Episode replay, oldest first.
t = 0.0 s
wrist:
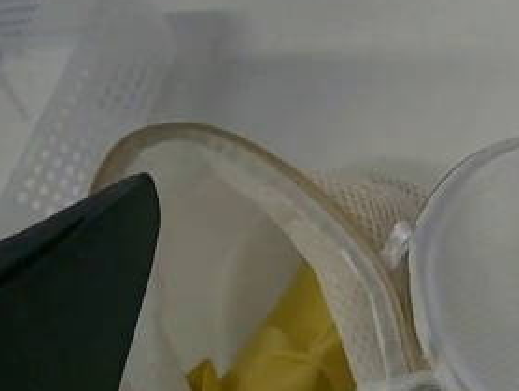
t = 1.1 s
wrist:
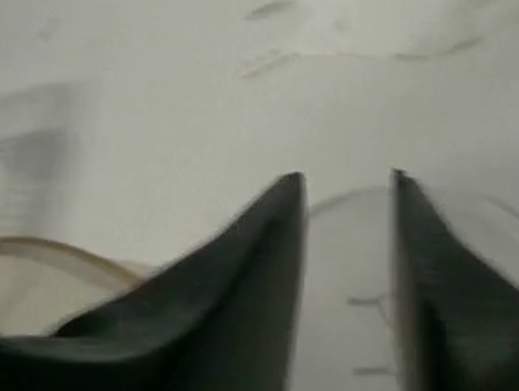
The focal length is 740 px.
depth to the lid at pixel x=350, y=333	34.7 centimetres.
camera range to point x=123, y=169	56.4 centimetres.
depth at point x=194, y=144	53.2 centimetres.
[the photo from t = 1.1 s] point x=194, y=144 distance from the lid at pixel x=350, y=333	22.7 centimetres.
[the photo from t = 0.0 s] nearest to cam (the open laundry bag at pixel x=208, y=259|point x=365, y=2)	The open laundry bag at pixel x=208, y=259.
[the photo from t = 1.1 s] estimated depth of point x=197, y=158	52.5 centimetres.
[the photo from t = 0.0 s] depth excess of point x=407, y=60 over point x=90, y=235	34.5 centimetres.
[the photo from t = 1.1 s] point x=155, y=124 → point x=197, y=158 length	6.0 centimetres.
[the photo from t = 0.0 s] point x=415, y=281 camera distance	30.8 centimetres.
